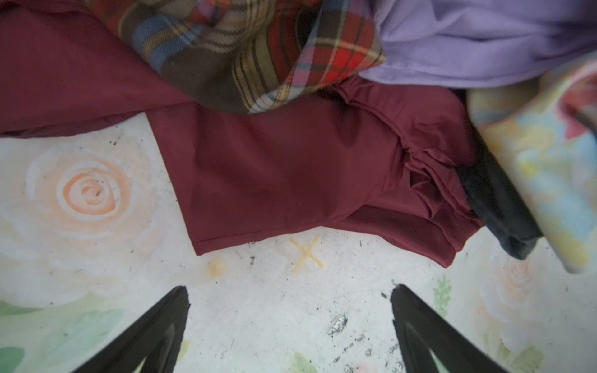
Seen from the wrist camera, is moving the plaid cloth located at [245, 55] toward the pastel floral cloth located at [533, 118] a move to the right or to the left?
Right
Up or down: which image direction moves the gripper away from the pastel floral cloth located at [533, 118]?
Down
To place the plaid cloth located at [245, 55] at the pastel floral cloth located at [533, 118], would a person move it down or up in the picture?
Down
